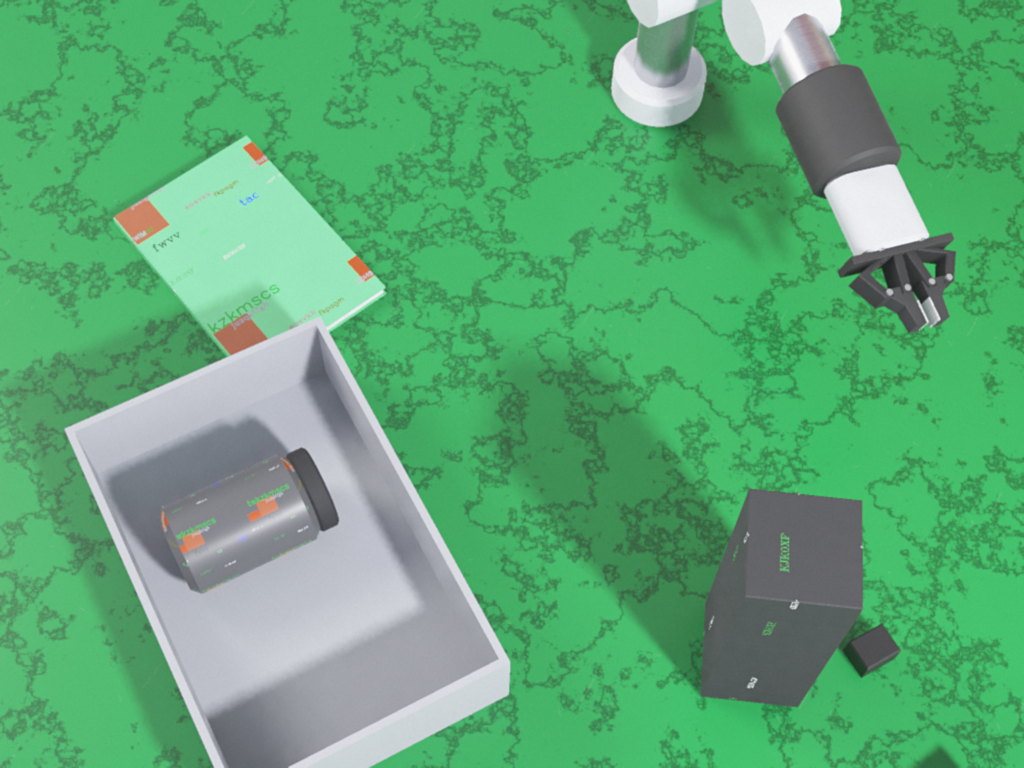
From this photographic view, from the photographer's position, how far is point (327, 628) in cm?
108.0

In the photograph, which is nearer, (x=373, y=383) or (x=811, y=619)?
(x=811, y=619)

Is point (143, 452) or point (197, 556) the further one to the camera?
point (143, 452)

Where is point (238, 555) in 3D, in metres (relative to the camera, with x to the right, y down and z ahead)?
(-0.191, 0.120, 1.051)

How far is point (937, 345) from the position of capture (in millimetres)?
1202

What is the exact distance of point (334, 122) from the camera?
1.296 m

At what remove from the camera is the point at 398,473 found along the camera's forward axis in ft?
3.476

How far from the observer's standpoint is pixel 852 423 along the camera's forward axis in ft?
3.831

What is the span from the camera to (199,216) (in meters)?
1.236

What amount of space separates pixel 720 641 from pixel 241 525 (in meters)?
0.339

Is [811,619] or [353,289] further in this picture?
[353,289]

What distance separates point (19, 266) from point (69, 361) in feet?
0.336

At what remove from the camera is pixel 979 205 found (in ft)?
4.153

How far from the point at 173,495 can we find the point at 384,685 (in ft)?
0.718

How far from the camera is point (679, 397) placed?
1.176 m

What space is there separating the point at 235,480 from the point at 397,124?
1.262 feet

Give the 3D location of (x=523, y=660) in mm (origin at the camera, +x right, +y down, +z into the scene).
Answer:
(8, 198, 1075)
